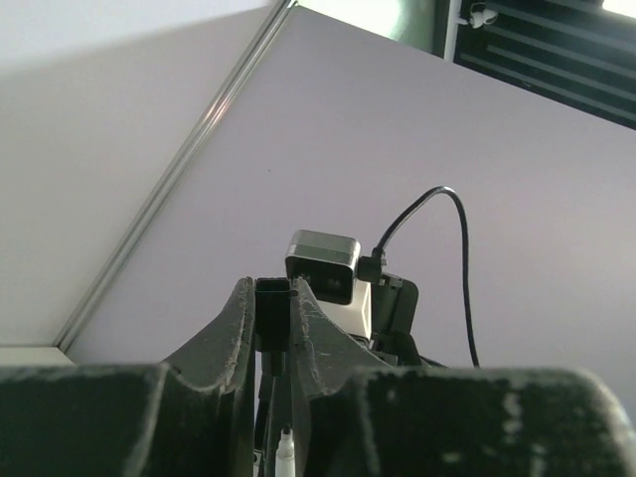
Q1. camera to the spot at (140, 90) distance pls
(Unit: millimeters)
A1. About 764 mm.

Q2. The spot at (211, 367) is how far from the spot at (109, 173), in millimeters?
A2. Around 827 mm, point to point.

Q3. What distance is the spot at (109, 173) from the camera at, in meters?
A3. The spot at (109, 173) sits about 0.793 m away.

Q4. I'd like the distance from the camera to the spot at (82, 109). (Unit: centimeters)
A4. 67.8 cm, roughly.

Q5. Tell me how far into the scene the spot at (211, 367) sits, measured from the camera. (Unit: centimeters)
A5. I'd estimate 7.5 cm.

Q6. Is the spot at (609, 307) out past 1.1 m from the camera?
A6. no

